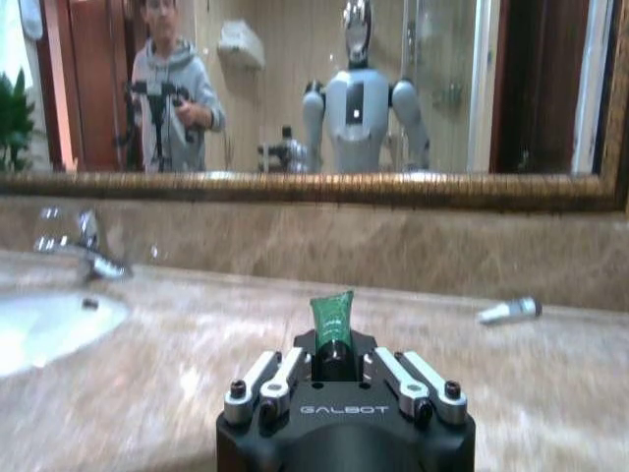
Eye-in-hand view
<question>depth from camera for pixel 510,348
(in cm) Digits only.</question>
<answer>44.3</answer>
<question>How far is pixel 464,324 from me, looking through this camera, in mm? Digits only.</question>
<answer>504</answer>
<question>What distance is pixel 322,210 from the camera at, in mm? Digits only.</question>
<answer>637</answer>
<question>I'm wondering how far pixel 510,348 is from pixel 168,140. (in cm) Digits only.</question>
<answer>145.0</answer>
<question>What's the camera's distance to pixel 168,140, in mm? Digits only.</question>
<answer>1446</answer>
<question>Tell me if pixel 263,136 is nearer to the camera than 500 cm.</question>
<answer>Yes.</answer>
